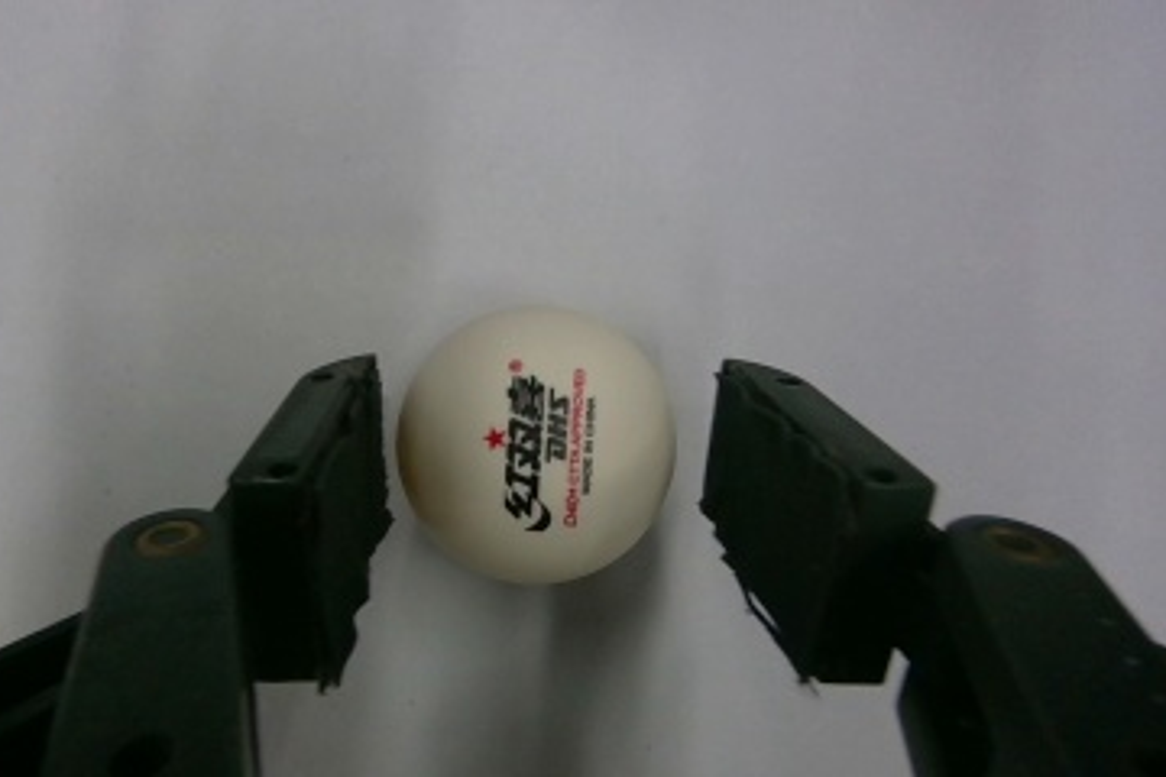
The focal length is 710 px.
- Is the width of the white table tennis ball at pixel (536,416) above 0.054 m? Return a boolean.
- false
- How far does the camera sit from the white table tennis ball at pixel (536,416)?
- around 77 mm
